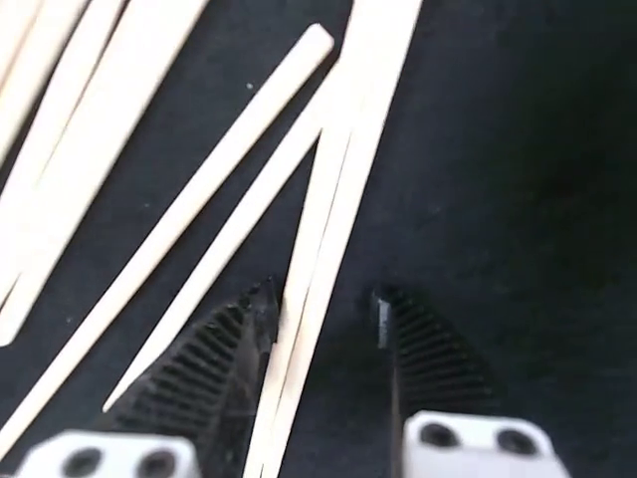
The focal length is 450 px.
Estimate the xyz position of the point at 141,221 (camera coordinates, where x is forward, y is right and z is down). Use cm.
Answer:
(12.7, -4.8, -0.3)

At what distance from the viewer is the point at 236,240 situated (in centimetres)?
12.7

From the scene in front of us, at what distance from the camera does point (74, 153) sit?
0.119 m

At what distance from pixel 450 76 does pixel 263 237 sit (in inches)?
2.49

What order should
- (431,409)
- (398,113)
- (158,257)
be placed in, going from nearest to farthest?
(431,409) → (398,113) → (158,257)

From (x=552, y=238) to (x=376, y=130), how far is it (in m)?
0.055

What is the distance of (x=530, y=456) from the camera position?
0.244 ft

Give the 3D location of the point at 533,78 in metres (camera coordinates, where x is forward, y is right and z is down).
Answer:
(0.101, 0.049, -0.035)

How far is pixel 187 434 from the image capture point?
0.270 feet

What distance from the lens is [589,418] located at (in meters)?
0.146

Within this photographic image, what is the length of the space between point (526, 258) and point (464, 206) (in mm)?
23

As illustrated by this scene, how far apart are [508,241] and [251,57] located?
8.0 centimetres

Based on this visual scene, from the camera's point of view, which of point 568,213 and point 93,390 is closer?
point 568,213

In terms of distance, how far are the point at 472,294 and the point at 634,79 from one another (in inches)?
2.53

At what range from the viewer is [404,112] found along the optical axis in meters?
0.107

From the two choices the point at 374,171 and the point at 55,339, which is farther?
the point at 55,339

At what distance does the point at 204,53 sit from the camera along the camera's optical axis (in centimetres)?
10.6

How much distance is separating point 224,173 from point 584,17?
0.089m

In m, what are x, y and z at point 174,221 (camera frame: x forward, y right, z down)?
(0.126, -0.038, -0.003)

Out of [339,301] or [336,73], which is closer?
[336,73]

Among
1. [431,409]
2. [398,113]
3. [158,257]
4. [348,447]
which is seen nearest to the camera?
[431,409]

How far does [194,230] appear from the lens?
12.8 cm

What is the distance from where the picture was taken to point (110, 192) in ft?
0.406
